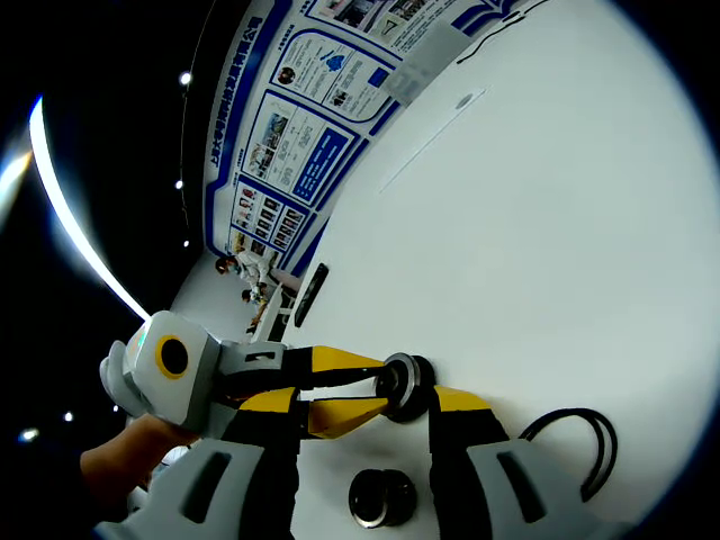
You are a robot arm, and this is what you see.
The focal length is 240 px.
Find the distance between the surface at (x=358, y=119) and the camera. Somewhere near 1.82m.
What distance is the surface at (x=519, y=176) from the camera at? Its depth is about 0.14m.
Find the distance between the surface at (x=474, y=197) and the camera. Close to 0.18m.
